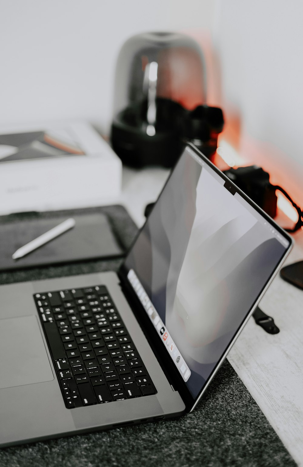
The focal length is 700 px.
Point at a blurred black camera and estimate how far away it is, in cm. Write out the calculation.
Location: (255, 187)
Edges: (229, 168), (276, 207)
Apparent size = sqrt((276 - 229)^2 + (207 - 168)^2) = 61 px
Actual size: about 11.1 cm
Depth = focal length * actual size / apparent size = 700 * 11.1 / 61 = 127.4 cm
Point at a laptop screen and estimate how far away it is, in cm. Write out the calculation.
Location: (201, 266)
Edges: (191, 394), (208, 166)
Apparent size = sqrt((208 - 191)^2 + (394 - 166)^2) = 229 px
Actual size: about 31.0 cm
Depth = focal length * actual size / apparent size = 700 * 31.0 / 229 = 94.8 cm
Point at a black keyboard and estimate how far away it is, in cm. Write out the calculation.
Location: (91, 348)
Edges: (57, 292), (122, 398)
Apparent size = sqrt((122 - 57)^2 + (398 - 292)^2) = 124 px
Actual size: about 17.3 cm
Depth = focal length * actual size / apparent size = 700 * 17.3 / 124 = 97.7 cm
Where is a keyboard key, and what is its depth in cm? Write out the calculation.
Location: (54, 340)
Edges: (48, 322), (60, 358)
Apparent size = sqrt((60 - 48)^2 + (358 - 322)^2) = 38 px
Actual size: about 5.4 cm
Depth = focal length * actual size / apparent size = 700 * 5.4 / 38 = 99.5 cm
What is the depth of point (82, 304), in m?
1.063
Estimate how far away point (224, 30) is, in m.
1.615
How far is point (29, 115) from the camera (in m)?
1.647
